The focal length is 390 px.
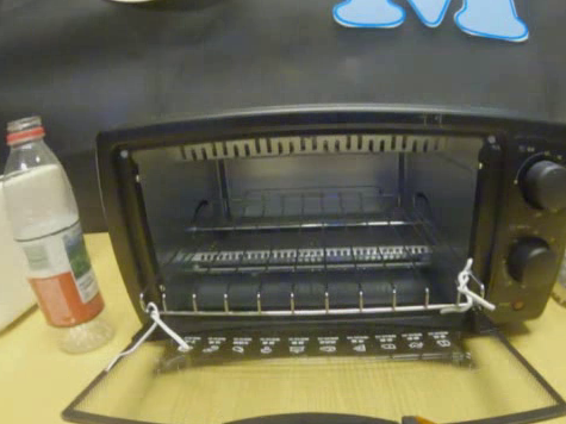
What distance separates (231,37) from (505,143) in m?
0.479

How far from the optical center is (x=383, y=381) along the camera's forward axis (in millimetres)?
231

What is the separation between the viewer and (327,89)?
22.35 inches

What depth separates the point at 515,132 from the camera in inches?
8.36

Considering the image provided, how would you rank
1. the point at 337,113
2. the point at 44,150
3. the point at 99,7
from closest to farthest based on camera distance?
the point at 337,113 < the point at 44,150 < the point at 99,7

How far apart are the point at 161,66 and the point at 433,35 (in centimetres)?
43.5

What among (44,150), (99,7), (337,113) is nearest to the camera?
(337,113)

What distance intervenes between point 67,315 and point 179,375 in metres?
0.131

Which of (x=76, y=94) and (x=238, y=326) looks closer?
(x=238, y=326)

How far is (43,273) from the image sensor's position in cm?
27.7

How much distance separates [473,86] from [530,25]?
207 mm

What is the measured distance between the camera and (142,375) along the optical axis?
261mm

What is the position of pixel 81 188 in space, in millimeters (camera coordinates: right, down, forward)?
(-360, -58, 618)

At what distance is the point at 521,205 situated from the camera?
0.735 ft

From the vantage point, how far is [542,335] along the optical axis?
0.813ft

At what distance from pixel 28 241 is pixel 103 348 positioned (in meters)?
0.136

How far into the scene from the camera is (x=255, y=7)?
0.531m

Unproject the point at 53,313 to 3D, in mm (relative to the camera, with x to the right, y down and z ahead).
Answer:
(-213, 97, 293)

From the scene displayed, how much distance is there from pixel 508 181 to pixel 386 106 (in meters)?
0.098

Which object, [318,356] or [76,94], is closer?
[318,356]

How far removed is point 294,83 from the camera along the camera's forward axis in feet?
1.862

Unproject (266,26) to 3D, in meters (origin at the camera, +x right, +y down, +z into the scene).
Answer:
(-0.029, -0.337, 0.541)

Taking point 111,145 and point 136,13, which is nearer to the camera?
point 111,145
